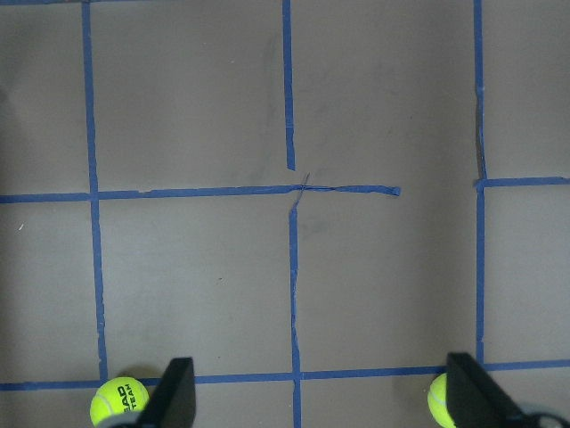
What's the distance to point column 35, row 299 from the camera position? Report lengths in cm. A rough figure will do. 51 cm
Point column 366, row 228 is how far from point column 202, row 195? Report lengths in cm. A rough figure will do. 21 cm
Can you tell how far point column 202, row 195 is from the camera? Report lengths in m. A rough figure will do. 0.51 m
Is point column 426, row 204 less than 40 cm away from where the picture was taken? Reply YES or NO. NO
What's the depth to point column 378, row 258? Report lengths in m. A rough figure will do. 0.52 m
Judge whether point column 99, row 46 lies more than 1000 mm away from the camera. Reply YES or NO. NO
